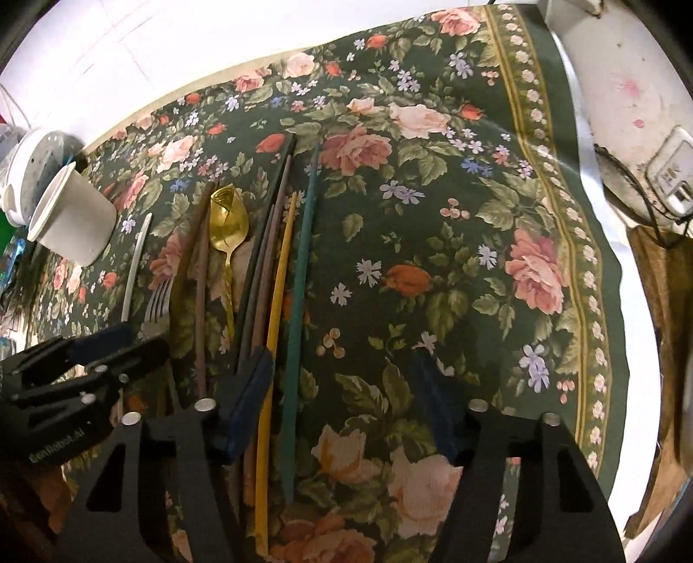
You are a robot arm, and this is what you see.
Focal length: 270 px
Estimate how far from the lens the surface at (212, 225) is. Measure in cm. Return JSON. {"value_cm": 16.9}
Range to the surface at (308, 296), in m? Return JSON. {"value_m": 0.145}
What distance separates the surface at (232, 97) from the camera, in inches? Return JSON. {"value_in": 9.8}
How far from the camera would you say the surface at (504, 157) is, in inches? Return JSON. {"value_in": 6.7}
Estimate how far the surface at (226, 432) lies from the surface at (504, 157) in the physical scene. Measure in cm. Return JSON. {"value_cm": 24.8}
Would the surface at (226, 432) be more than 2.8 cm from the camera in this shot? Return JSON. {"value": true}
